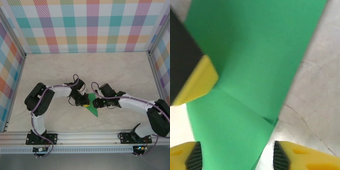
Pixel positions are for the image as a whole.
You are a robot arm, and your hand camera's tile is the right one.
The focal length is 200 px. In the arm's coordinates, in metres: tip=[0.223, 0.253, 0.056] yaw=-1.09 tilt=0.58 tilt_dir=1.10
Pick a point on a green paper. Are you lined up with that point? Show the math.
Green paper: pixel (262, 28)
Spot straight below the gripper: (263, 126)
Offset right in the image ≈ 0.001 m
Offset up in the image ≈ 0.067 m
Image right, in the arm's axes = (cos(yaw), sin(yaw)) = (cos(-1.09), sin(-1.09)) = (0.462, -0.887)
Image up, in the arm's axes = (-sin(yaw), cos(yaw)) = (0.887, 0.462)
Move = offset right × image right + offset up × image up = 0.001 × (0.462, -0.887) + 0.067 × (0.887, 0.462) = (0.060, 0.030) m
Goal = tip + move = (0.223, 0.253) + (0.060, 0.030) = (0.283, 0.283) m
Distance to move = √(0.060² + 0.030²) = 0.067 m
Lined up (within 0.02 m)? 0.067 ≥ 0.02, so no
